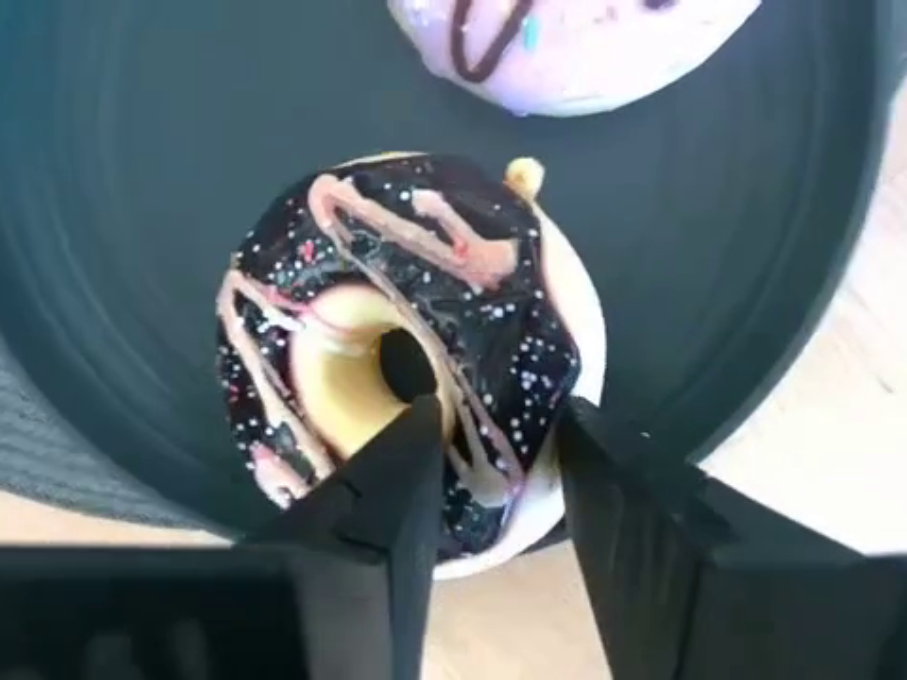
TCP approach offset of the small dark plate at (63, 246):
0.049 meters
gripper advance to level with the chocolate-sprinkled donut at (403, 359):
0.016 meters
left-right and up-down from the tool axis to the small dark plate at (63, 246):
0.101 meters left, 0.026 meters up
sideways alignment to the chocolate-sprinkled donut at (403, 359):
0.018 meters left
